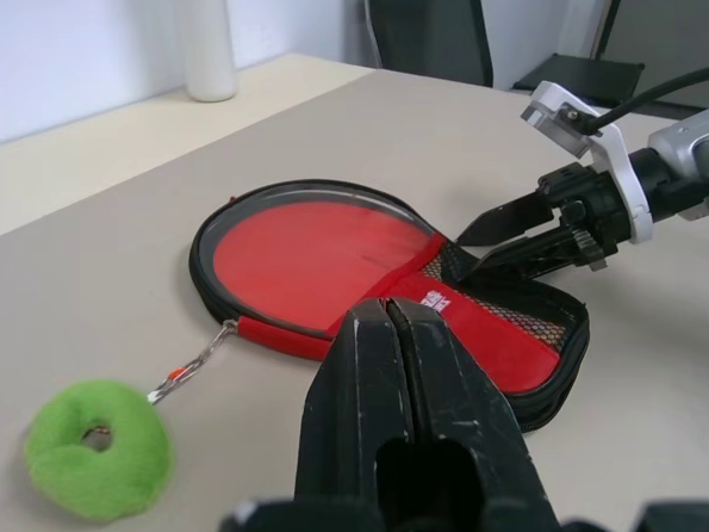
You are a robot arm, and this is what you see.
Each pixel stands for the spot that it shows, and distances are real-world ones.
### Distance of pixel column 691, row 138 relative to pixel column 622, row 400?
15.3 centimetres

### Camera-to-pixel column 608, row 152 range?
27.1 centimetres

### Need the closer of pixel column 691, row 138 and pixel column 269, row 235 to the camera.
pixel column 691, row 138

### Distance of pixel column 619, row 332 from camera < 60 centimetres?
yes

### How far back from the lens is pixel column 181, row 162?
50.0 centimetres

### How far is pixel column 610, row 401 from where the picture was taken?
25.8 centimetres

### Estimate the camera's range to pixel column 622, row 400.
25.9 centimetres

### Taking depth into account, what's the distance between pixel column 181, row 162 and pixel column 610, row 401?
44.4 centimetres

